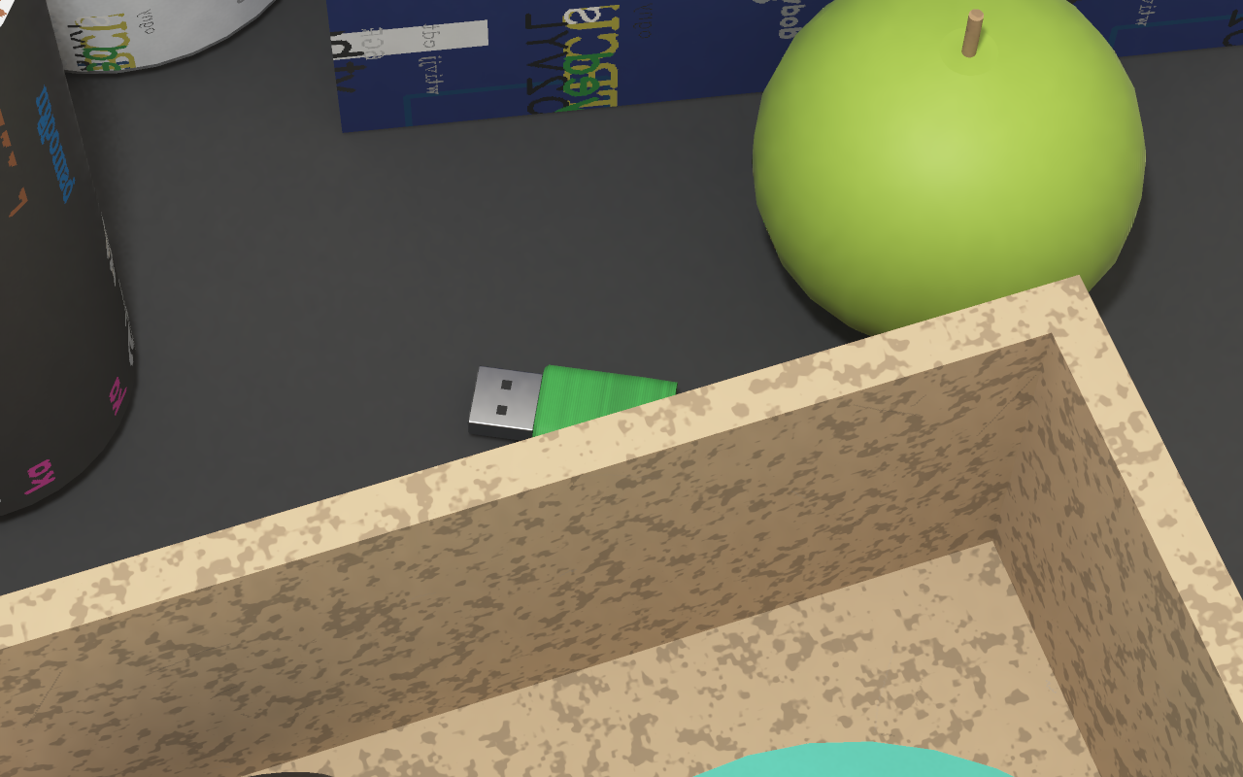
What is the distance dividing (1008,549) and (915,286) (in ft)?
0.16

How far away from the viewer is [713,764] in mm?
484

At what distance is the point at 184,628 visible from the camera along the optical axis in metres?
0.43

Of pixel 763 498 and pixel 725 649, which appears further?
pixel 725 649

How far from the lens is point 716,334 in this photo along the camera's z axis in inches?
20.85

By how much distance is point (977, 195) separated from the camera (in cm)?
47.8

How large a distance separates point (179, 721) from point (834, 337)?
0.15 metres

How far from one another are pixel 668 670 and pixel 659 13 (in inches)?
4.87

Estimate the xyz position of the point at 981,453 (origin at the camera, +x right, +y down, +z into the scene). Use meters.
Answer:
(0.059, 0.011, 0.473)

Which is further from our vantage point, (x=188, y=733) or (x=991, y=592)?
(x=991, y=592)

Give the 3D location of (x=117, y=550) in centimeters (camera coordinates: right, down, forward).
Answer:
(-8.9, 2.9, 50.6)

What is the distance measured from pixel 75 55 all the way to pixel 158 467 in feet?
0.28

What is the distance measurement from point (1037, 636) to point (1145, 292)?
0.252 feet

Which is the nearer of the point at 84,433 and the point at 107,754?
the point at 107,754

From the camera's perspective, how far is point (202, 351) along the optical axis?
1.727ft

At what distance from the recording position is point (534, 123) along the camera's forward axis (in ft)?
1.81

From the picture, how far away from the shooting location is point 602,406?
512mm

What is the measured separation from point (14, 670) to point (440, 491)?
6.8cm

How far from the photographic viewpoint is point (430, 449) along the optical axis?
517 millimetres

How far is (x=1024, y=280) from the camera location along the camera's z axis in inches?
19.18

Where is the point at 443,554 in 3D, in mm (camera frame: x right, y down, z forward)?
(-27, 25, 437)
